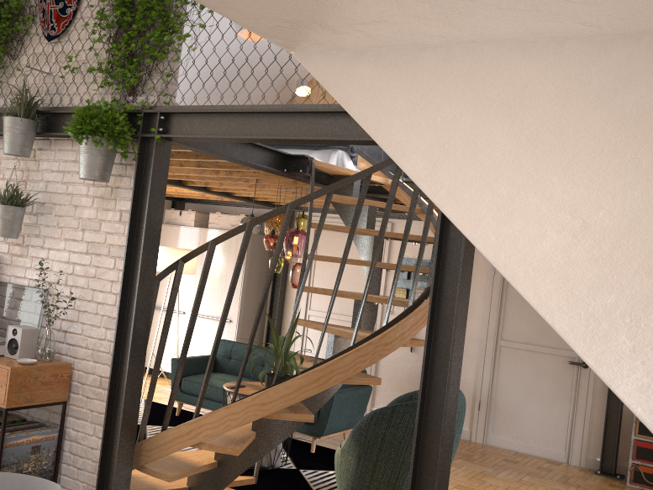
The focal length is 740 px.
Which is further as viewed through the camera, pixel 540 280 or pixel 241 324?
pixel 241 324

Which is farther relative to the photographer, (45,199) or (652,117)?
(45,199)

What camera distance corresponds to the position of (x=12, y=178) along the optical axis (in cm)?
502

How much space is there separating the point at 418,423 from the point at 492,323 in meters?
4.96

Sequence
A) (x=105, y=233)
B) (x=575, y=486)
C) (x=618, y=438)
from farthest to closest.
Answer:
(x=618, y=438)
(x=575, y=486)
(x=105, y=233)

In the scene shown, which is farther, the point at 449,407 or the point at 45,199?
the point at 45,199

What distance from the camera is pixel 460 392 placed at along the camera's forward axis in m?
5.23

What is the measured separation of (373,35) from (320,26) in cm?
10

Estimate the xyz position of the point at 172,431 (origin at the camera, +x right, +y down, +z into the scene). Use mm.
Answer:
(-882, 1070, 4277)

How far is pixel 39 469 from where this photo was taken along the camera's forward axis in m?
4.43

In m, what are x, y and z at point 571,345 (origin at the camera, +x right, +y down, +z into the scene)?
(0.42, 0.17, 1.27)

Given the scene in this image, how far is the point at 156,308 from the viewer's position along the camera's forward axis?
385 inches

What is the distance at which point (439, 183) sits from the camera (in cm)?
141

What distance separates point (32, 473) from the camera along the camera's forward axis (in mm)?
4394

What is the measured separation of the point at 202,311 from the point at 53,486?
6823mm

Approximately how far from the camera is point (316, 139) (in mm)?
3690

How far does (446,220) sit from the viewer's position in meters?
3.36

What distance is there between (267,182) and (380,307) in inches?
109

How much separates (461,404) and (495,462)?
8.00 feet

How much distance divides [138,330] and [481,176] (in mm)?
3248

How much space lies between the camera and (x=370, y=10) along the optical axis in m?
1.29

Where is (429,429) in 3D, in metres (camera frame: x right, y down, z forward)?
(0.46, 0.82, 3.32)

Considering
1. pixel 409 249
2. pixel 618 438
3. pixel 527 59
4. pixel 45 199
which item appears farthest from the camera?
pixel 409 249
